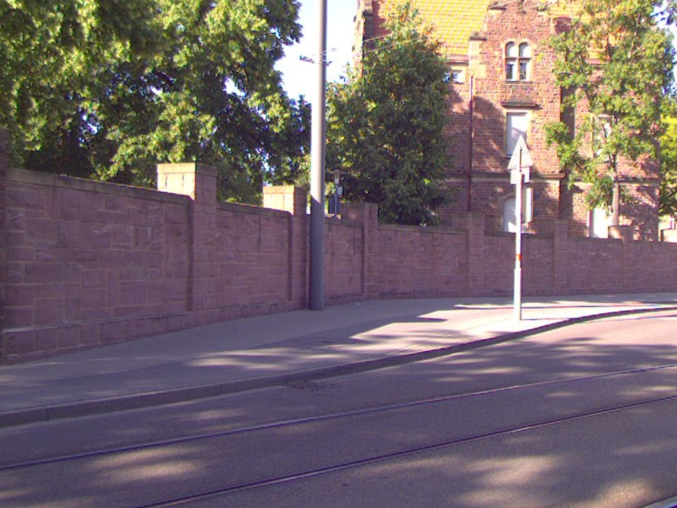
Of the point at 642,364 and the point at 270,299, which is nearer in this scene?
the point at 642,364

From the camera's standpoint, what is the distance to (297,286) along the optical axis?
17.0 metres

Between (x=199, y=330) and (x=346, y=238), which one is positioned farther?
(x=346, y=238)

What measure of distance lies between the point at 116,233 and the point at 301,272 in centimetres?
684

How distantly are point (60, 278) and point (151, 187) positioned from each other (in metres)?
2.40

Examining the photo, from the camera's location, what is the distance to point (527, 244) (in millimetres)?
26745

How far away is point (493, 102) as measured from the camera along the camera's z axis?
4360cm

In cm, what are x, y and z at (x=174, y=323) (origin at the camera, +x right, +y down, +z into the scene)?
(-269, 110, 1235)

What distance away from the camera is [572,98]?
147 feet

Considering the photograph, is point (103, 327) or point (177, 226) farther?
point (177, 226)

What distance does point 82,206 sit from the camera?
10379 millimetres

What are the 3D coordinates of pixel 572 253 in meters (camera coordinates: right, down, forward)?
(8.83, -0.01, 28.64)

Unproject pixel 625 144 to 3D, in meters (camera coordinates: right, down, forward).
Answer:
(14.34, -5.26, 38.00)

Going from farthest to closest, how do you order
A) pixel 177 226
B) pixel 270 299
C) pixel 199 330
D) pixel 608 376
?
pixel 270 299
pixel 177 226
pixel 199 330
pixel 608 376

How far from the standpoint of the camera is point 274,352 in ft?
33.5

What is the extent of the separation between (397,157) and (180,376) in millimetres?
18955

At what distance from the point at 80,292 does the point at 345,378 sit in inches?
155

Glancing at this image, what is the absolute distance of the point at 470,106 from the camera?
4350 centimetres

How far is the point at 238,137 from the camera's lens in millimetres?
34170

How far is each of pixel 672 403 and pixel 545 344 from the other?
4.78 meters

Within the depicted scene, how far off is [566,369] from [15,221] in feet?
24.2

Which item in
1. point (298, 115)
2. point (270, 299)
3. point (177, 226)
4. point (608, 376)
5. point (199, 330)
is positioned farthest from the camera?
point (298, 115)

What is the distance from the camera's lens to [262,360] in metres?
9.54
